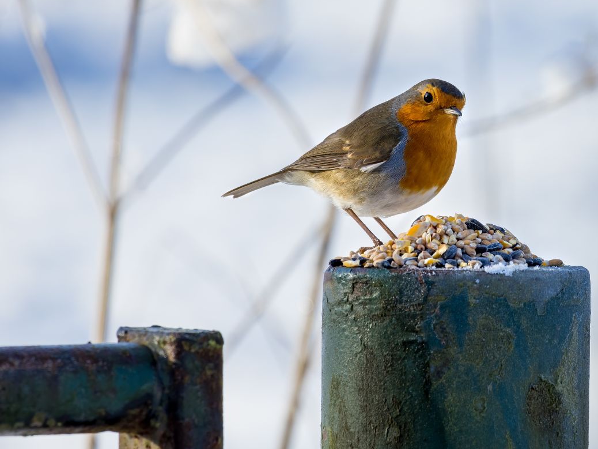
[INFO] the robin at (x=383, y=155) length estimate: 14.1 centimetres.
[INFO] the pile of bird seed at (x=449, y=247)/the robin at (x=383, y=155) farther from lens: The robin.
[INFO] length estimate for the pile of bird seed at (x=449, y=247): 9.7 centimetres.
